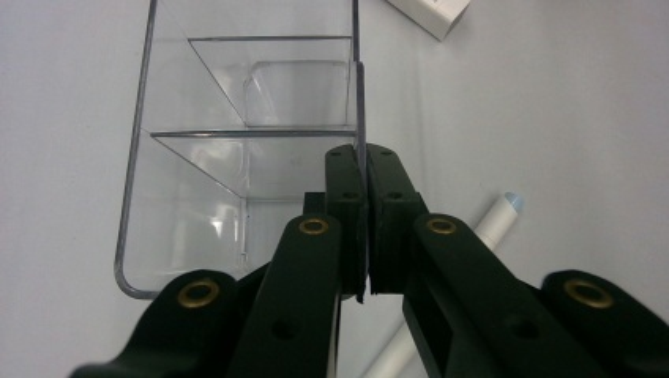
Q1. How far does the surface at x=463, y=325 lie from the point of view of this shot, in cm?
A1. Roughly 5.5 centimetres

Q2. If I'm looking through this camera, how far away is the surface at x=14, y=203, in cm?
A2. Roughly 19.8 centimetres

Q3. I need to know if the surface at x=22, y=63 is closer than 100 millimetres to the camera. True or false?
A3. False

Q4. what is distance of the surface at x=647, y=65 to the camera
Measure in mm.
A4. Roughly 201 millimetres

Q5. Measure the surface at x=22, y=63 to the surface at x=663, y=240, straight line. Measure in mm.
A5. Roughly 389 millimetres

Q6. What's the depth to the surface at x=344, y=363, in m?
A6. Roughly 0.178 metres

